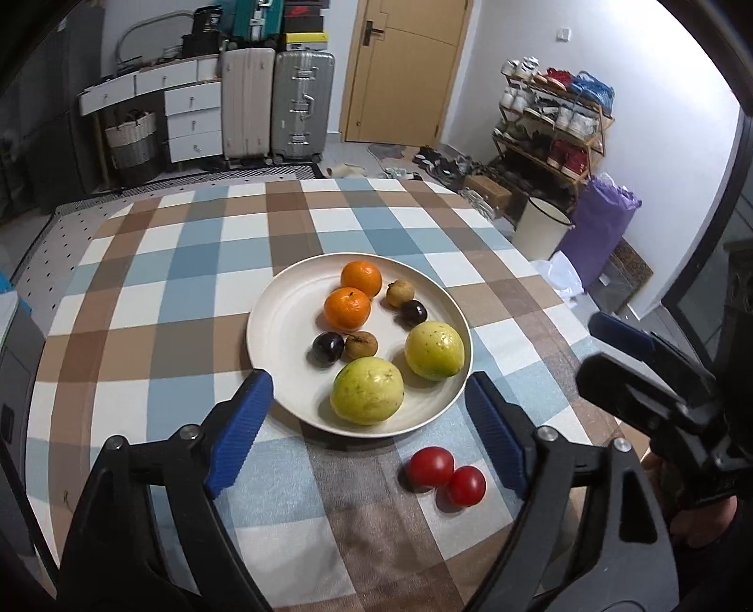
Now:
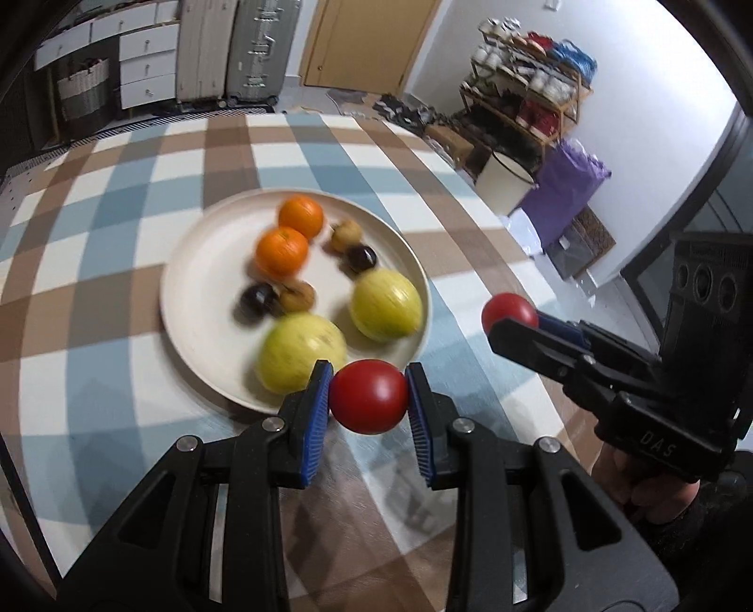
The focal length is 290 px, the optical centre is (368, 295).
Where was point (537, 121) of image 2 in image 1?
[567, 160]
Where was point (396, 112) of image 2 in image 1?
[435, 164]
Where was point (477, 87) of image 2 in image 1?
[508, 133]
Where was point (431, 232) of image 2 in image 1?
[473, 285]
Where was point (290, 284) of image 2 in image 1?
[356, 334]
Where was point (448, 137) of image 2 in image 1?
[487, 187]
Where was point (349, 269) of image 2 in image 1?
[403, 321]
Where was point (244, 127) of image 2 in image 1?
[300, 193]
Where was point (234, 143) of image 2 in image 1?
[293, 208]
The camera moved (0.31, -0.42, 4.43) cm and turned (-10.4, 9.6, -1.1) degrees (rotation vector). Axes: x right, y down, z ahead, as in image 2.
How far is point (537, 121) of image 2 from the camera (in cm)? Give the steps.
Same point in image 1: (567, 160)
Lens distortion: too large to triangulate
Estimated depth ≈ 103.5 cm
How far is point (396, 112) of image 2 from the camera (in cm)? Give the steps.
Same point in image 1: (435, 164)
Lens distortion: too large to triangulate
Estimated depth ≈ 164.7 cm
